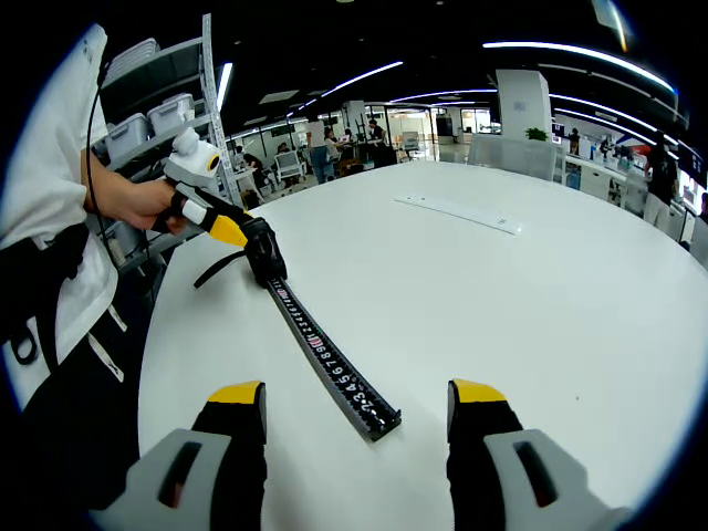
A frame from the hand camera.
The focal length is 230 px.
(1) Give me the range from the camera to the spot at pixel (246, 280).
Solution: Around 0.331 metres
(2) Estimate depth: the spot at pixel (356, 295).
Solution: Around 0.261 metres
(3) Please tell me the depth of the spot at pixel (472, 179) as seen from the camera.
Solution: Around 0.642 metres
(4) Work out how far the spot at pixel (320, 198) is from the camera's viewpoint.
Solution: Around 0.654 metres
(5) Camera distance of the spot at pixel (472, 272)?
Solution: Around 0.260 metres
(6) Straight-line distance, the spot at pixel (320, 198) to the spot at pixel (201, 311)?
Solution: Around 0.476 metres
